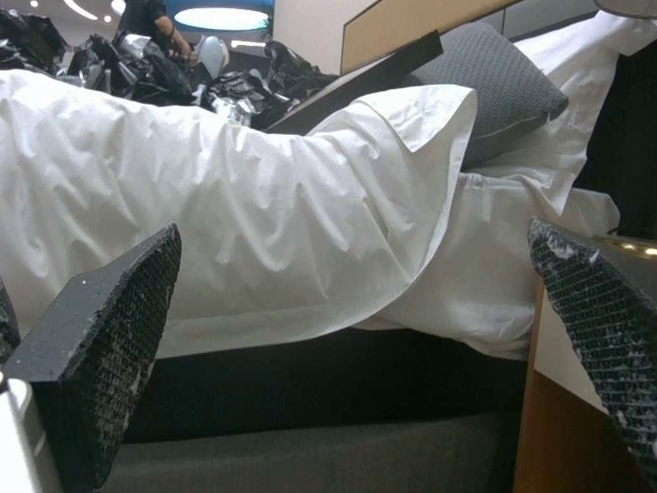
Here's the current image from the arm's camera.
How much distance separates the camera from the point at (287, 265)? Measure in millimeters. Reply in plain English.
Somewhere near 555 mm.

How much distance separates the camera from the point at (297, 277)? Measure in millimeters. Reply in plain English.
I'd say 562 mm.

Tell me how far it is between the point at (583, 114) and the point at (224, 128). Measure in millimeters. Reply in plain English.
Best guess: 706 mm.

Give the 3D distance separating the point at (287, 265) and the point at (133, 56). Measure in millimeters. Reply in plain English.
It comes to 859 mm.

